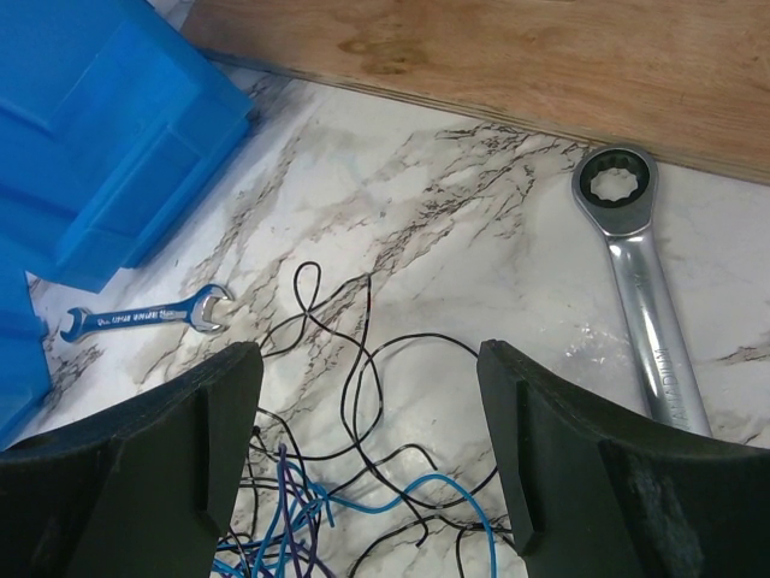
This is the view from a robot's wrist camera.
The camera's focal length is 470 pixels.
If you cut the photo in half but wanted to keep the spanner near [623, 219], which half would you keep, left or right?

right

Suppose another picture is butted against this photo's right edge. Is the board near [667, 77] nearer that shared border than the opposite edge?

yes

